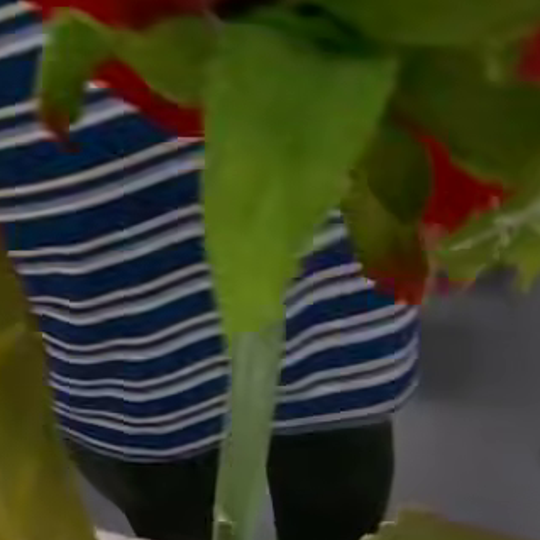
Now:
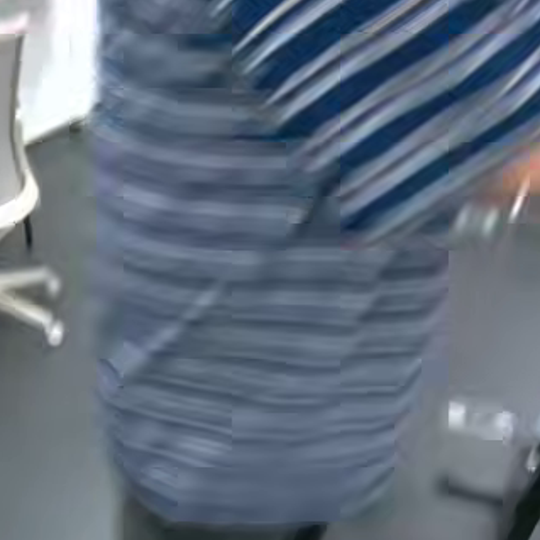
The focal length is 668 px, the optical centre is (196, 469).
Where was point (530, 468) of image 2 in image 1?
out of view
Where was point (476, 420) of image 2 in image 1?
out of view
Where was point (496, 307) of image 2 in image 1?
out of view
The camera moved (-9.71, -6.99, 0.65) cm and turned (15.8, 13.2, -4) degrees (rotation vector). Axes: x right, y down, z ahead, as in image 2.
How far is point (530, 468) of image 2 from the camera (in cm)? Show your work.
In image 1: out of view, so can't triangulate
Estimated depth ~ 206.4 cm
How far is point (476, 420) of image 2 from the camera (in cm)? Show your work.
In image 1: out of view, so can't triangulate
Estimated depth ~ 227.9 cm
